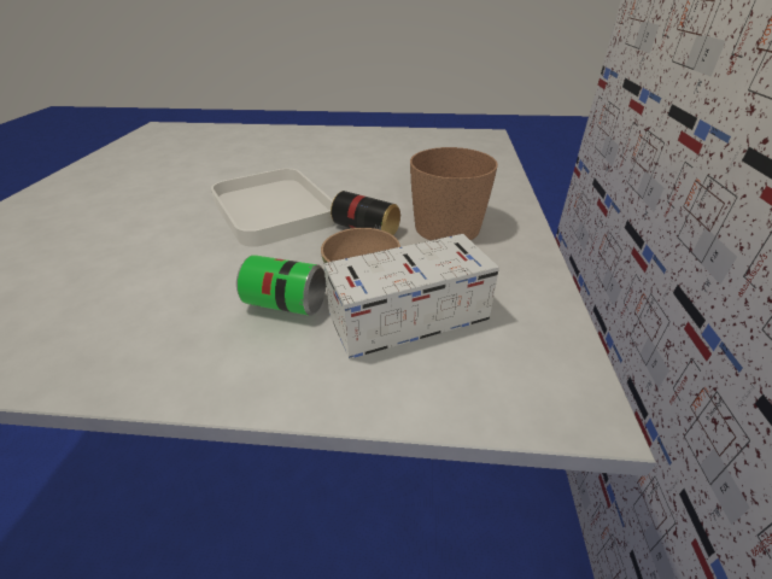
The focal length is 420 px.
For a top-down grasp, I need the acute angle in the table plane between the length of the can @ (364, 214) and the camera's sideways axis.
Roughly 31 degrees
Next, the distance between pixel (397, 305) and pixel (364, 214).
Roughly 29.1 centimeters
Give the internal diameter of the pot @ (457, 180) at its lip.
Roughly 14.8 centimeters
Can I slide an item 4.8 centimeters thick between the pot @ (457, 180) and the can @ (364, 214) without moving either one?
No
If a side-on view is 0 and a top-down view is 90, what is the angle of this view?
Roughly 37 degrees
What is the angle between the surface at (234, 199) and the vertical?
Roughly 90 degrees
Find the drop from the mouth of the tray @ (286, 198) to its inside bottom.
Roughly 2.7 centimeters
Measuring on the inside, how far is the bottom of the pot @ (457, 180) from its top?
Roughly 13.0 centimeters
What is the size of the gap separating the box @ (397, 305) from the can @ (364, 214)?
Roughly 15.6 centimeters
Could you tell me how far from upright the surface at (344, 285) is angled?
Roughly 89 degrees
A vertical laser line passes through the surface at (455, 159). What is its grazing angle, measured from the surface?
Roughly 4 degrees
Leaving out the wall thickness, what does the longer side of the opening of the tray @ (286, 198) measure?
Roughly 25.3 centimeters
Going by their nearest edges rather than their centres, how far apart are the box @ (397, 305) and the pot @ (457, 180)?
Roughly 11.2 centimeters
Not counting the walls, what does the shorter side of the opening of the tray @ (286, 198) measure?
Roughly 19.0 centimeters
